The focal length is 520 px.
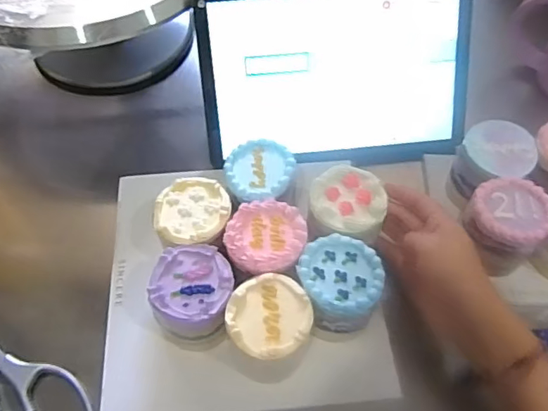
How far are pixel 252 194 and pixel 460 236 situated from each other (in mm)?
153

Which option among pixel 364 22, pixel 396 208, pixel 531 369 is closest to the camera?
pixel 531 369

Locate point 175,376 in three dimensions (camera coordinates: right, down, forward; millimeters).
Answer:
(-72, 124, 376)

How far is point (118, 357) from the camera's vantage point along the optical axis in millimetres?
392

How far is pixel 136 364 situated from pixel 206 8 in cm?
29.3

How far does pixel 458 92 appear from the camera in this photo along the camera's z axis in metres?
0.48

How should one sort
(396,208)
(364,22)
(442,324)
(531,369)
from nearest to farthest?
(531,369) → (442,324) → (396,208) → (364,22)

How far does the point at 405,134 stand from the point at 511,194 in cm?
12.6

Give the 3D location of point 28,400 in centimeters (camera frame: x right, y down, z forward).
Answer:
(-17.6, 14.0, 37.2)

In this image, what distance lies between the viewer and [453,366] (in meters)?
0.38

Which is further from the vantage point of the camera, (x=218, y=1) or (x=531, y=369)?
(x=218, y=1)

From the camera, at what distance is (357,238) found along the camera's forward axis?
0.37 m

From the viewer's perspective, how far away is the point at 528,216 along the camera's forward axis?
1.251 ft

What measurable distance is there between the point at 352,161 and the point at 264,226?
0.15m

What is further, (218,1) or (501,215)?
(218,1)

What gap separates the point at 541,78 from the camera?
543 mm

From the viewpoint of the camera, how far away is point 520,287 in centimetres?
42.6

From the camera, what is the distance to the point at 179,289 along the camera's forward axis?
35.0cm

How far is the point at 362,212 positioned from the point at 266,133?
0.14 meters

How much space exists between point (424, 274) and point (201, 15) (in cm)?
27.9

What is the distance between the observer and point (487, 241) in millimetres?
391

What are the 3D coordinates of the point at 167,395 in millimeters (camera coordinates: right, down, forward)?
(-76, 137, 372)

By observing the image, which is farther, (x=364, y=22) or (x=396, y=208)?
(x=364, y=22)
